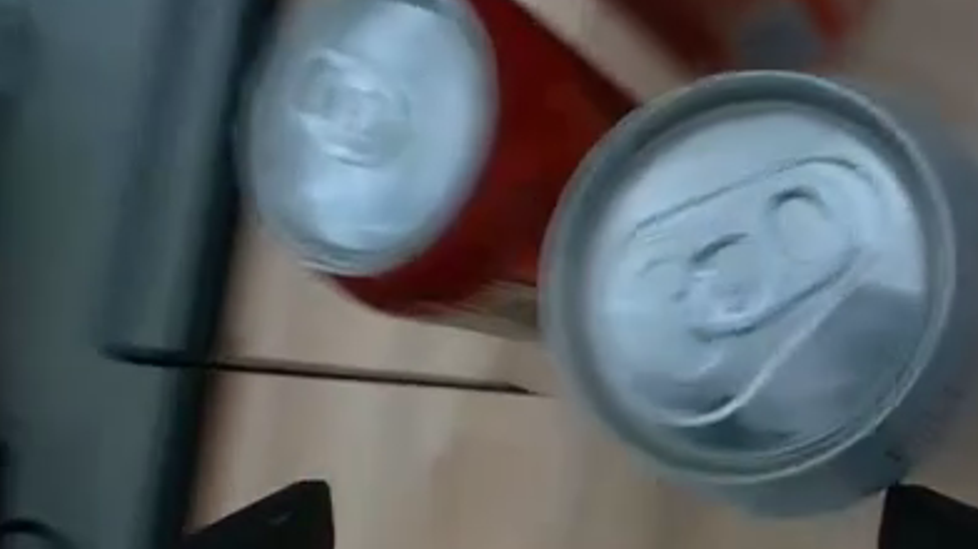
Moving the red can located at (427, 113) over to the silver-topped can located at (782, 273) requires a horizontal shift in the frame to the right.
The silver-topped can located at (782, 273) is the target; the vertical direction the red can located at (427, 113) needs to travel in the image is down.
